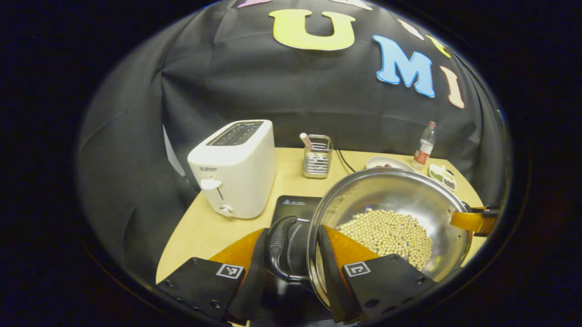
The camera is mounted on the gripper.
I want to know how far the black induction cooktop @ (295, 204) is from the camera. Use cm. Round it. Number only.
27

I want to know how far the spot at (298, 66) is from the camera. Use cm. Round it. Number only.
38

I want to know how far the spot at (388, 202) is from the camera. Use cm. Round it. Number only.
22

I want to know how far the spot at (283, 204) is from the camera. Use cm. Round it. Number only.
27

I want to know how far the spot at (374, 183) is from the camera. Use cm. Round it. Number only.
21

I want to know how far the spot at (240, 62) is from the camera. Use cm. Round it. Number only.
37

